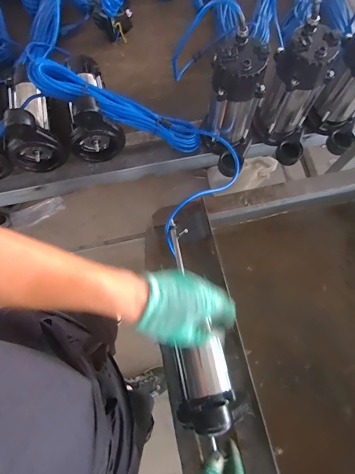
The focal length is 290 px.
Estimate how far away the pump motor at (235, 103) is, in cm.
59.6
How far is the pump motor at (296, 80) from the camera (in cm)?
59.3
